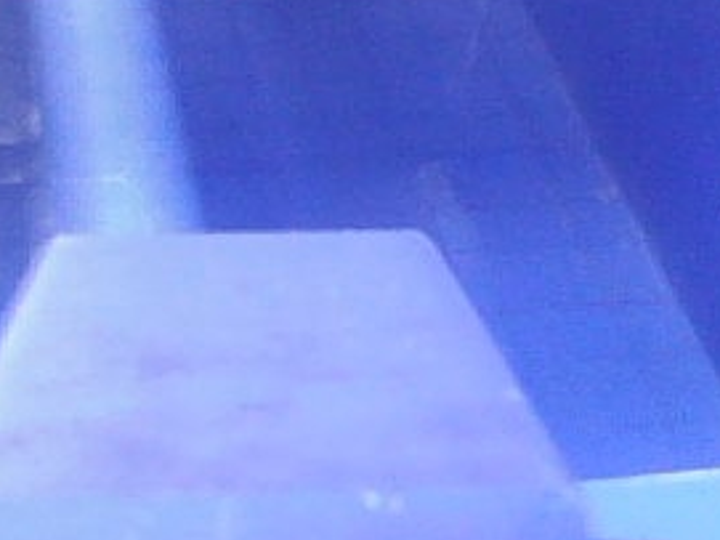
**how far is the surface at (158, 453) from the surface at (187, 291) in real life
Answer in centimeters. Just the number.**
2.7

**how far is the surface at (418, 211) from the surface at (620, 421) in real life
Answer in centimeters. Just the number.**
13.0

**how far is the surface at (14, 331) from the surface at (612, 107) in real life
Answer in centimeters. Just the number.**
52.8

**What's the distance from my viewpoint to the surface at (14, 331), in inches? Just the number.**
3.8

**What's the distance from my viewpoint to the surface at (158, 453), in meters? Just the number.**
0.079

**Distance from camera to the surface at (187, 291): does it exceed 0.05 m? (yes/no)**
yes

